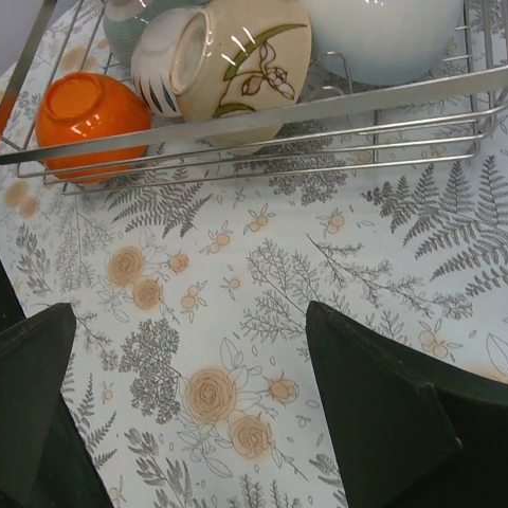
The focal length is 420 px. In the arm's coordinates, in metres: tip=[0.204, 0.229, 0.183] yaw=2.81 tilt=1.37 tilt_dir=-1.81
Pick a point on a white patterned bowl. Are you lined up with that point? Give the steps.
White patterned bowl: at (391, 41)
Where the gripper would land, going straight down: (294, 390)
Error right in the picture ~ 0.104 m
Error up in the picture ~ 0.195 m
Picture right, in the arm's axes = (cos(yaw), sin(yaw)) = (cos(2.81), sin(2.81)) = (-0.946, 0.326)
Picture up, in the arm's axes = (-sin(yaw), cos(yaw)) = (-0.326, -0.946)
Move = error right * picture right + error up * picture up = 0.104 * (-0.946, 0.326) + 0.195 * (-0.326, -0.946) = (-0.162, -0.151) m
New position = tip + move = (0.204, 0.229) + (-0.162, -0.151) = (0.042, 0.078) m
Distance to move = sqrt((-0.162)**2 + (-0.151)**2) = 0.221 m
Lined up (within 0.02 m)? 0.221 >= 0.02, so no
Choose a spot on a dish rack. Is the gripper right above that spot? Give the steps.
Dish rack: at (487, 89)
Where the gripper would land, going straight down: (294, 390)
Error right in the picture ~ 0.133 m
Error up in the picture ~ 0.115 m
Picture right, in the arm's axes = (cos(yaw), sin(yaw)) = (cos(2.81), sin(2.81)) = (-0.946, 0.326)
Picture up, in the arm's axes = (-sin(yaw), cos(yaw)) = (-0.326, -0.946)
Move = error right * picture right + error up * picture up = 0.133 * (-0.946, 0.326) + 0.115 * (-0.326, -0.946) = (-0.163, -0.065) m
New position = tip + move = (0.204, 0.229) + (-0.163, -0.065) = (0.041, 0.164) m
Distance to move = sqrt((-0.163)**2 + (-0.065)**2) = 0.175 m
Lined up (within 0.02 m)? 0.175 >= 0.02, so no
